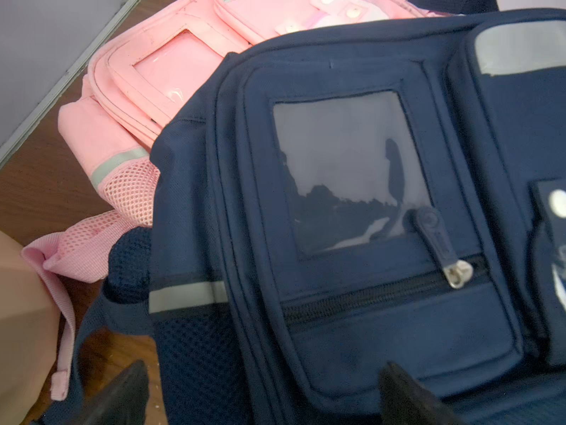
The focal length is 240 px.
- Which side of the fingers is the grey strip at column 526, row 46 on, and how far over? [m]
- 0.155 meters to the right
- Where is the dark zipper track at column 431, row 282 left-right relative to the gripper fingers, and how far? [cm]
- 8.3 centimeters to the right
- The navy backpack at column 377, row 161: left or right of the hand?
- Right
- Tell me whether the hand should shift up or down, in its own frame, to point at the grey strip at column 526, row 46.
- Up
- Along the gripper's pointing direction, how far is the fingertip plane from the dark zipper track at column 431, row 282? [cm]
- About 2.7 centimeters
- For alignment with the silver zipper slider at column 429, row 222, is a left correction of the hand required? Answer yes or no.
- No
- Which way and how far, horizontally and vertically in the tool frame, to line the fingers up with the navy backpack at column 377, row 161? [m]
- 0.065 meters to the right; 0.055 meters up
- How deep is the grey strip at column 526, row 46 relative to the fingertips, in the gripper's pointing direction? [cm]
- About 10.3 centimeters
